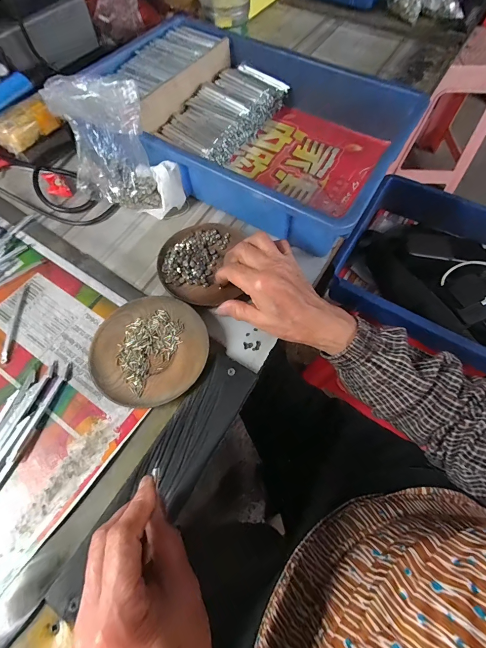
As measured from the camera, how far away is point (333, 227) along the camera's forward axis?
12.49 inches

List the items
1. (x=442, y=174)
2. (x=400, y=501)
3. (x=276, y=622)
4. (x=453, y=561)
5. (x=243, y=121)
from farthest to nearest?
1. (x=442, y=174)
2. (x=243, y=121)
3. (x=400, y=501)
4. (x=276, y=622)
5. (x=453, y=561)

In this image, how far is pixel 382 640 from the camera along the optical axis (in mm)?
208

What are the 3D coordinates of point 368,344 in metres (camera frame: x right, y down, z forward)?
(0.121, 0.020, 0.301)

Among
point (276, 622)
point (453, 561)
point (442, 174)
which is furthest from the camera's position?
point (442, 174)

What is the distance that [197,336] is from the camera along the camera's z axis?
325 millimetres

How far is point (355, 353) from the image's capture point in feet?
0.984

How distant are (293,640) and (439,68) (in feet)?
3.085

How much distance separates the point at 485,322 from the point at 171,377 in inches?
20.04

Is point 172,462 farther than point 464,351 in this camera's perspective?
No

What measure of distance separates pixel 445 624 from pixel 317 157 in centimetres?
51.5

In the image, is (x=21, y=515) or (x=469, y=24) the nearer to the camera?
(x=21, y=515)

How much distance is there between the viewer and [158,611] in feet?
0.598

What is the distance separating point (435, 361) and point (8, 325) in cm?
44.5

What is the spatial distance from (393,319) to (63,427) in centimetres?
44.7

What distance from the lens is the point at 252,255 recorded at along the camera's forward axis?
1.016 feet

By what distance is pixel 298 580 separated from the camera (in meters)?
0.325

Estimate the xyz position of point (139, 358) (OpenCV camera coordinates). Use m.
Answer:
(-0.104, 0.034, 0.317)

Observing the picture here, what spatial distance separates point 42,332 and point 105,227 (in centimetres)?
15.6

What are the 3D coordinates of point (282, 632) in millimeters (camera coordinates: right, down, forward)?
(37, 291, 304)

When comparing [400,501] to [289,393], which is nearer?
[400,501]

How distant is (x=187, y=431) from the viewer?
291 mm

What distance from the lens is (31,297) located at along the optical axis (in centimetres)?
35.7
